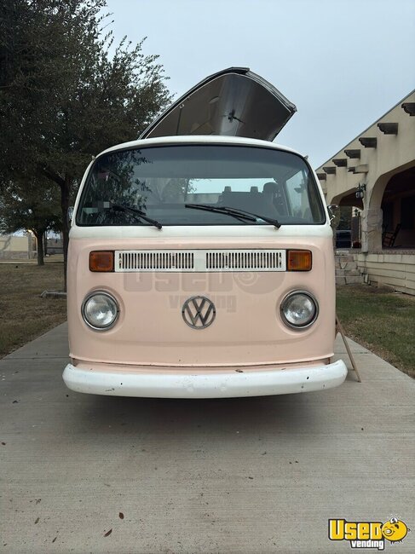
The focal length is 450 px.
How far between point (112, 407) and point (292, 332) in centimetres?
187

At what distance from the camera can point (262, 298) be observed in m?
3.04

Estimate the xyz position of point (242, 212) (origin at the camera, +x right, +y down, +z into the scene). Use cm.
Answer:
(25, -45, 319)

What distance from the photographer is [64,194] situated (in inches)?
461

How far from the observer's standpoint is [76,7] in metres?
7.08

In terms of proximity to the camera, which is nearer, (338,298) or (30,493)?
(30,493)

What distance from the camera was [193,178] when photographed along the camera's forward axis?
3.53 m

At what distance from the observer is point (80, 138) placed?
10156 millimetres

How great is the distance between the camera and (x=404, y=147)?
38.8ft

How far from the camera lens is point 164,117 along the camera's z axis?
5.16m

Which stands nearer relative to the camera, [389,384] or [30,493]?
[30,493]

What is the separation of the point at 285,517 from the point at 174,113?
432 cm

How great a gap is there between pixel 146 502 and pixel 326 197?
1965 cm

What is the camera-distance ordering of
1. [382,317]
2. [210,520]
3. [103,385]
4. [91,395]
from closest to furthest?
[210,520] < [103,385] < [91,395] < [382,317]

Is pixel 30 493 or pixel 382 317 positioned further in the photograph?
pixel 382 317

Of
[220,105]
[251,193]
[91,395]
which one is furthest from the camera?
[220,105]

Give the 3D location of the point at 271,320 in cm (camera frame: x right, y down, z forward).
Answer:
(43, 29, 305)

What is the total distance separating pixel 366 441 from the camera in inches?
131

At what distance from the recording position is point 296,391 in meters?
2.93

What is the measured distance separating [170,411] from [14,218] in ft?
85.3

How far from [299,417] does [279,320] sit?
1170 mm

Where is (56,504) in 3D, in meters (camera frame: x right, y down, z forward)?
(-0.85, 1.29, 2.57)

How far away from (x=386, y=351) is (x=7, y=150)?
6.12m
